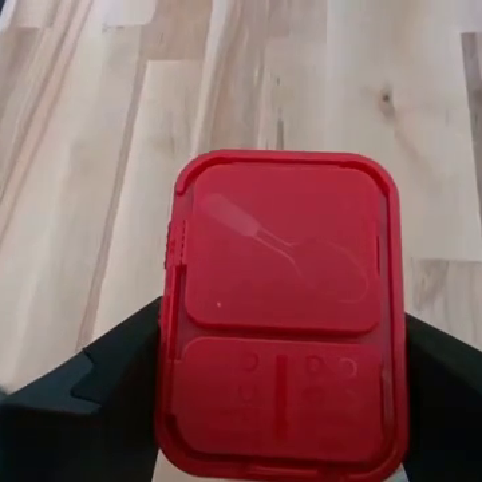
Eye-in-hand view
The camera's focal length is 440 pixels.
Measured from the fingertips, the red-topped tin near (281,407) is 32 millimeters away.
